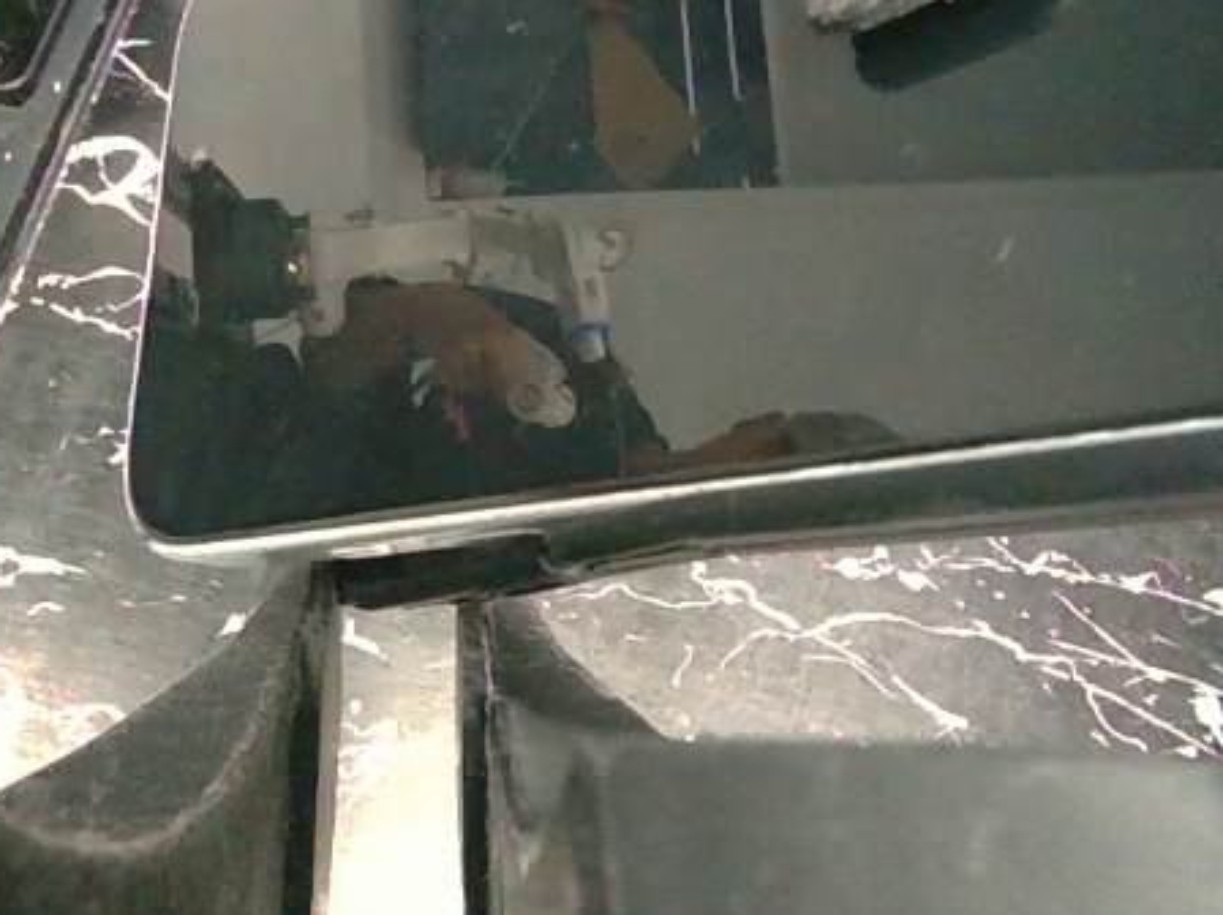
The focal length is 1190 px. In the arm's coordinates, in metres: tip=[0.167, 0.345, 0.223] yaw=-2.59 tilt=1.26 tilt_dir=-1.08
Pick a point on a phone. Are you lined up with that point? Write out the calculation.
Phone: at (834, 319)
Going straight down, the gripper lands at: (402, 579)
Gap right in the picture ~ 0.014 m
Gap up in the picture ~ -0.008 m, after correcting for the viewing angle (in raw pixels, the point is above the landing spot)
Picture right, in the arm's axes = (cos(yaw), sin(yaw)) = (cos(-2.59), sin(-2.59)) = (-0.852, -0.524)
Picture up, in the arm's axes = (-sin(yaw), cos(yaw)) = (0.524, -0.852)
Move = gap right * picture right + gap up * picture up = 0.014 * (-0.852, -0.524) + (-0.008) * (0.524, -0.852) = (-0.016, -0.001) m
Goal = tip + move = (0.167, 0.345) + (-0.016, -0.001) = (0.151, 0.344) m
Distance to move = sqrt((-0.016)**2 + (-0.001)**2) = 0.016 m
Lined up (within 0.02 m)? 0.016 < 0.02, so yes
